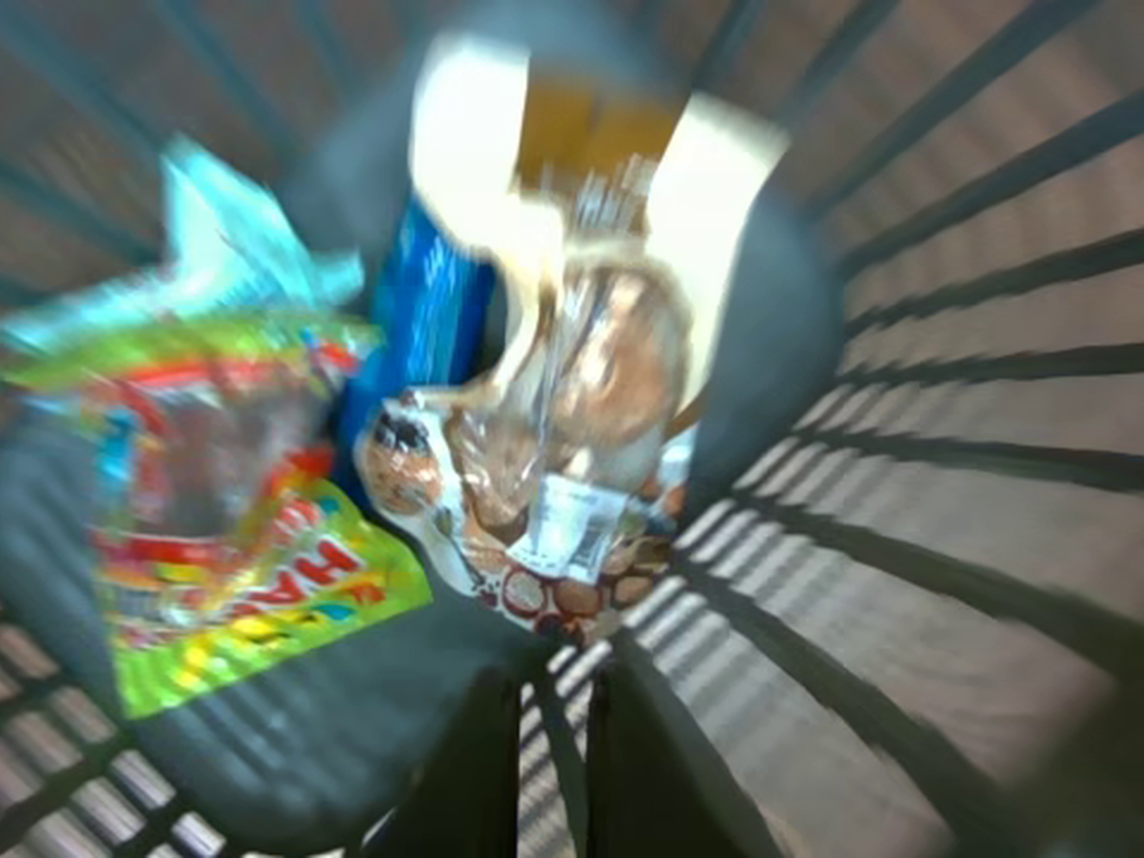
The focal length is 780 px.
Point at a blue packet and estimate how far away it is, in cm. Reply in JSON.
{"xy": [423, 296], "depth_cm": 30.7}
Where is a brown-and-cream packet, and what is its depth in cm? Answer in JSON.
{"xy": [575, 406], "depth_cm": 30.1}
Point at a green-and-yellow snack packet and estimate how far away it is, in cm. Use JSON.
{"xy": [232, 549], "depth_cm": 29.2}
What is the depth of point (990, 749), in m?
0.38
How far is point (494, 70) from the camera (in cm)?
32.6
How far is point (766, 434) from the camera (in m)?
0.34
